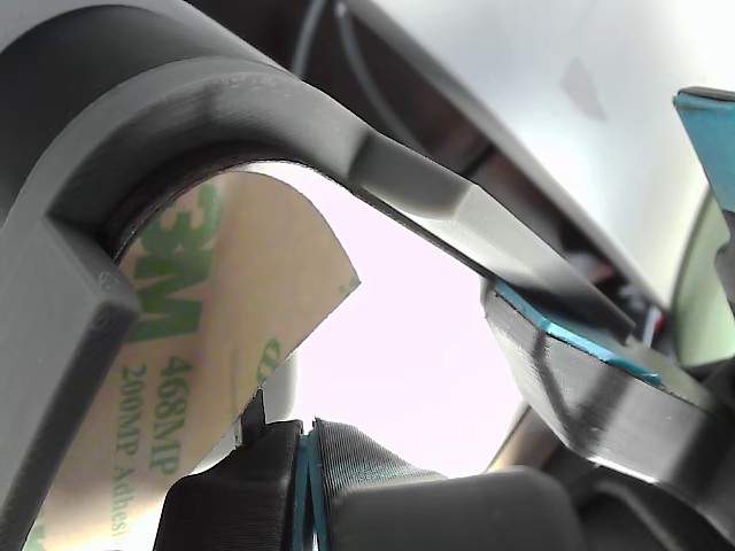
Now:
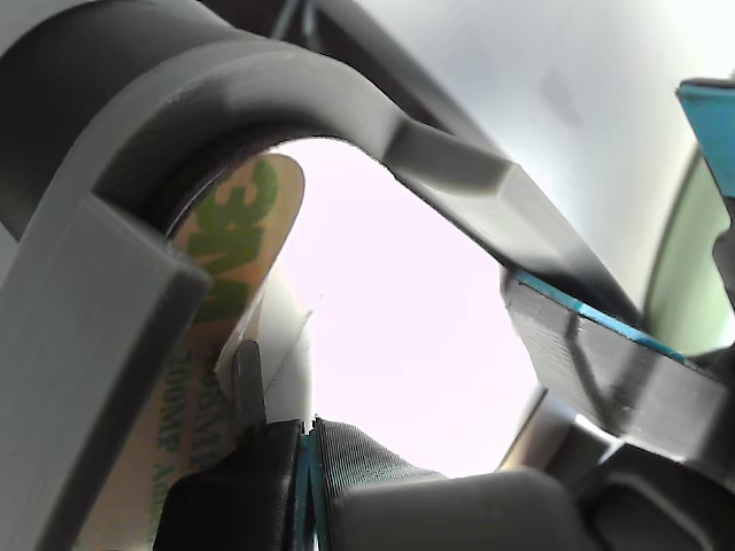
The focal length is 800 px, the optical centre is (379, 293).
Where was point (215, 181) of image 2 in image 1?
[160, 207]
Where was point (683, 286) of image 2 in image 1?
[711, 281]
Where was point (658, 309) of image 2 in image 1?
[687, 302]
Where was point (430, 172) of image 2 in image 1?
[392, 191]
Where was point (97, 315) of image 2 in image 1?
[39, 337]
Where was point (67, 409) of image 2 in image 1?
[13, 422]
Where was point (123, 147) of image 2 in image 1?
[73, 174]
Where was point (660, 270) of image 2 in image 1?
[689, 264]
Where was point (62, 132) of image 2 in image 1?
[31, 150]
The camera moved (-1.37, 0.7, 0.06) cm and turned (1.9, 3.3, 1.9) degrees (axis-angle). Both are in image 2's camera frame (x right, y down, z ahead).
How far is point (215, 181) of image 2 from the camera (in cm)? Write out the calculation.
In image 1: (160, 207)
Lens distortion: too large to triangulate
Depth: about 9.6 cm
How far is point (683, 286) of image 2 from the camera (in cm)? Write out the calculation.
In image 1: (711, 281)
Lens distortion: too large to triangulate
Depth: about 59.1 cm
